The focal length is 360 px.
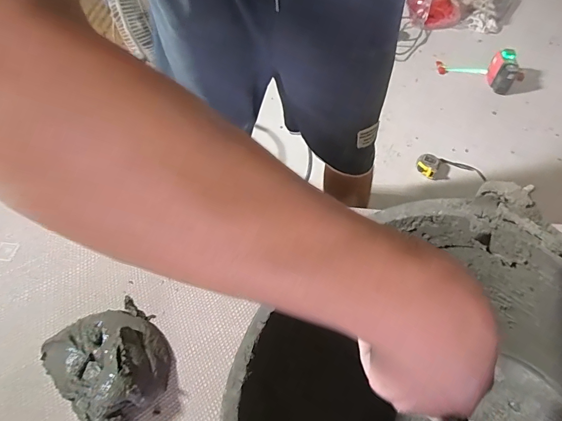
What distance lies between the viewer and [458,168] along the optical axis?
112.2 cm

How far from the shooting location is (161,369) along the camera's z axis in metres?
0.515

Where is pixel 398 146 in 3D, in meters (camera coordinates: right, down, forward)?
(0.394, -0.214, 1.194)

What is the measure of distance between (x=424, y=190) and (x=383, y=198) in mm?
126

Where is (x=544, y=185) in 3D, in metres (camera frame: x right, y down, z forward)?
(0.831, -0.078, 1.105)

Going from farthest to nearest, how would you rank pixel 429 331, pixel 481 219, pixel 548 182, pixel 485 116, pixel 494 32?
1. pixel 494 32
2. pixel 485 116
3. pixel 548 182
4. pixel 481 219
5. pixel 429 331

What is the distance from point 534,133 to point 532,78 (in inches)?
9.84

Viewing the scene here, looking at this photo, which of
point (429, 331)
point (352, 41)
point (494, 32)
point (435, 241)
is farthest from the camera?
point (494, 32)

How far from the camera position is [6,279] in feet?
2.072

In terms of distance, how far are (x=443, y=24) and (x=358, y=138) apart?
1266mm

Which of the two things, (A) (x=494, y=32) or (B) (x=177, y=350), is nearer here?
(B) (x=177, y=350)

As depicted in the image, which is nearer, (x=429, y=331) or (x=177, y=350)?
(x=429, y=331)

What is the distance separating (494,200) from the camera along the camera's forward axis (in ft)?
0.994

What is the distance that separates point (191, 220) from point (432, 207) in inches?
11.04

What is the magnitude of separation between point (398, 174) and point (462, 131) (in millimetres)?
320

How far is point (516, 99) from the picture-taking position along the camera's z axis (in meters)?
1.289

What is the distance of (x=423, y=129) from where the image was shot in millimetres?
1267

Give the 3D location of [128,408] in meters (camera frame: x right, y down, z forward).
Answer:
(-0.201, 0.262, 0.481)

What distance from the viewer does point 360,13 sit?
49.8 centimetres

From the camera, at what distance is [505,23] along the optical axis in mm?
1566

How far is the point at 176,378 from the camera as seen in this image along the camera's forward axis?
0.526 m

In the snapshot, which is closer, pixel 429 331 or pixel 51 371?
pixel 429 331

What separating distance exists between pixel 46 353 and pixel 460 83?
4.884 feet
